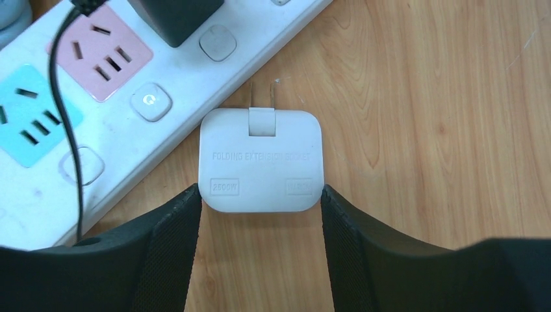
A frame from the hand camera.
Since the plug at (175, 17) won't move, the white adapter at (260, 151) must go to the left in the image to meet it.
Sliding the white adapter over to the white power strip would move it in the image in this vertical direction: up.
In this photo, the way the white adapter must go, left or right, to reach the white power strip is left.
